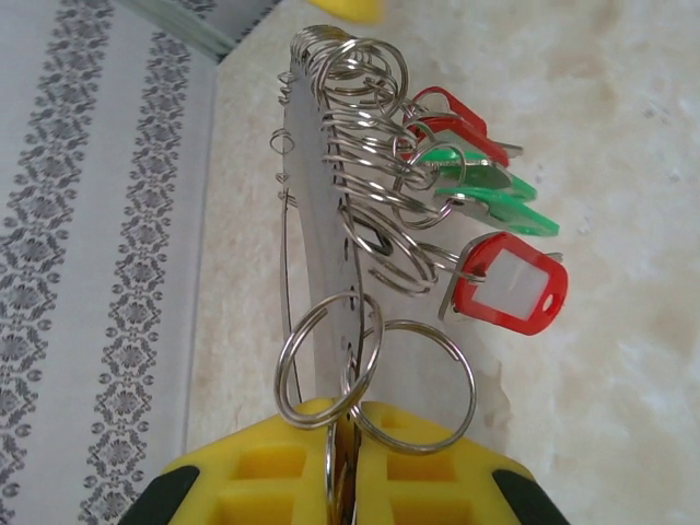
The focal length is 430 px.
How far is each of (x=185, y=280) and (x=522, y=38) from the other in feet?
1.773

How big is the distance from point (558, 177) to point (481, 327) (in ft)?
0.387

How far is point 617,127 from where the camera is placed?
0.277m

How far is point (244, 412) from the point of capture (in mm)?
489

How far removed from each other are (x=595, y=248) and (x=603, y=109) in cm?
9.6

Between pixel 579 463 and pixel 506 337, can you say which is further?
pixel 506 337

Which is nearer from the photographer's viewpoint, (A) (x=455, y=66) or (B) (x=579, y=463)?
(B) (x=579, y=463)

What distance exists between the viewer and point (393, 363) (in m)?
0.361

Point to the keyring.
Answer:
(374, 243)

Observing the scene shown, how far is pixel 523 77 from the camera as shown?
33.4cm

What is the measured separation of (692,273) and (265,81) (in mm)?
572

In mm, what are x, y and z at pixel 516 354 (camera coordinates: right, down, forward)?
(118, 60, 291)

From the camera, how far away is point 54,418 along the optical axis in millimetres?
502

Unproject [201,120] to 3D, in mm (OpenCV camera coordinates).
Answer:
(-247, -255, 753)

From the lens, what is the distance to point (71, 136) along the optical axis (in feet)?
1.958

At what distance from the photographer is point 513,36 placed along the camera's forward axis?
34.8cm

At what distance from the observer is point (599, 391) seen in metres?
0.253

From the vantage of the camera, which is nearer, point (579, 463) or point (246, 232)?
point (579, 463)
